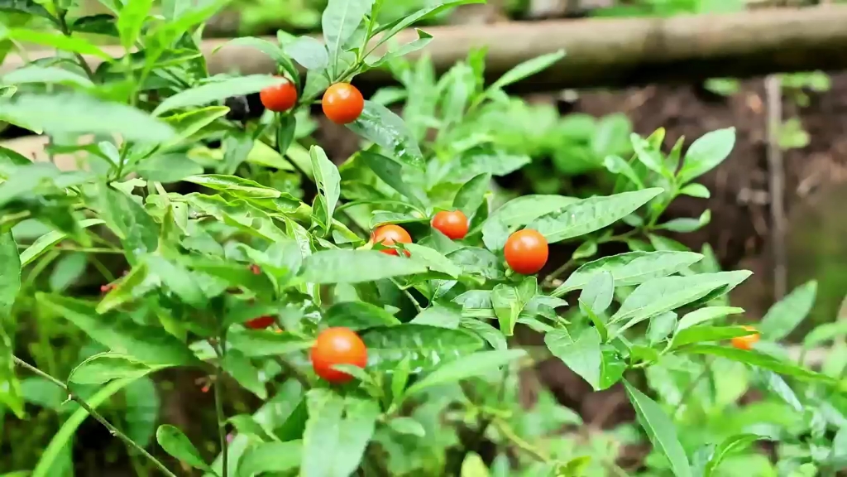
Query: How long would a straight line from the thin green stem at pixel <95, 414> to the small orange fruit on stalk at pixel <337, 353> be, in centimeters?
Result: 9.0 centimeters.
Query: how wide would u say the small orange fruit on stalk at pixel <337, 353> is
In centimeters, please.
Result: 1.4 centimeters.
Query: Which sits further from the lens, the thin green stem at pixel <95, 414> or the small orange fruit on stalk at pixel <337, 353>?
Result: The thin green stem.
